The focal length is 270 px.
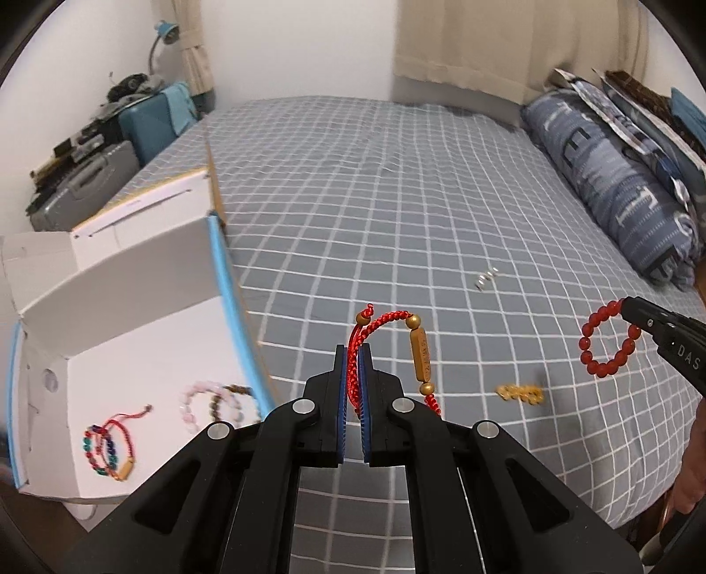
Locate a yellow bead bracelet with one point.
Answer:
(520,393)

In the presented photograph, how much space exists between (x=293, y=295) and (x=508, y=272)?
1.071ft

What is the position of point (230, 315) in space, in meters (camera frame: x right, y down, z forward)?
(-0.084, 0.018, 0.176)

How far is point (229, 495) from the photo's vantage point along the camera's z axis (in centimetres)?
4.9

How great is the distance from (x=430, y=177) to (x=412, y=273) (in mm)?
349

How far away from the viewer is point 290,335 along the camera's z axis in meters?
0.297

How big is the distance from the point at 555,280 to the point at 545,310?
0.089 m

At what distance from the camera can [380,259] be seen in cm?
38.6

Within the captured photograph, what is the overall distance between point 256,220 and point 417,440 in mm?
459

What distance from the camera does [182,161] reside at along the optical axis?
0.676 metres

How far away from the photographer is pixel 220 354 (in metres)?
0.275

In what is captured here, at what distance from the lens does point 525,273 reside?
1.233 ft

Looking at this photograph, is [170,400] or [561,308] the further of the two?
[561,308]

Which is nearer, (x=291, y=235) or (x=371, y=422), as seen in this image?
(x=371, y=422)

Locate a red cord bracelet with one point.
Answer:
(388, 320)

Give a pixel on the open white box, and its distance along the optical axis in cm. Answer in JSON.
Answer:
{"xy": [133, 353], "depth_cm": 25.9}

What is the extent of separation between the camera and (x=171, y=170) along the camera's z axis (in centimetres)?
64.4

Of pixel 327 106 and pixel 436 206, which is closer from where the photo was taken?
pixel 436 206

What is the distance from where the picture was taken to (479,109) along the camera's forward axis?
888 mm

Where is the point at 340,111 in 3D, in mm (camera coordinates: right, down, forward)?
(-38, -665, 856)
